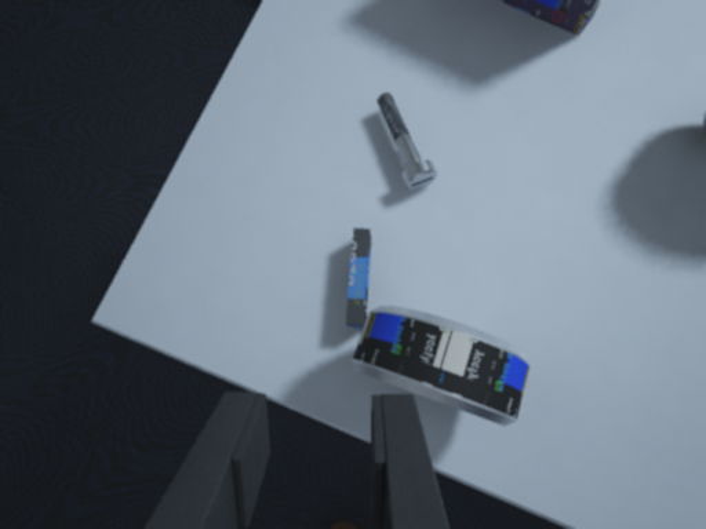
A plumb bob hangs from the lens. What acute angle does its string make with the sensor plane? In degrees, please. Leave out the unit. 72
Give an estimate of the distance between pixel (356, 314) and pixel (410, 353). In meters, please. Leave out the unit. 0.08
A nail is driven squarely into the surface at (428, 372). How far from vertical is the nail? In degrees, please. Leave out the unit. 7
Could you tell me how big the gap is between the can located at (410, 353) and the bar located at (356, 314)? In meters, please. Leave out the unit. 0.01
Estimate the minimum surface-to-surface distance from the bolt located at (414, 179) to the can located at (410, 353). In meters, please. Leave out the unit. 0.09
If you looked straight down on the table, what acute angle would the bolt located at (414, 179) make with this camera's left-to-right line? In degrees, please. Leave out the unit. 71
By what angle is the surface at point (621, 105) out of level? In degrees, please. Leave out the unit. 0
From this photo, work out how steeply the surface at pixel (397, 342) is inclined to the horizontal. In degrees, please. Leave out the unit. 30
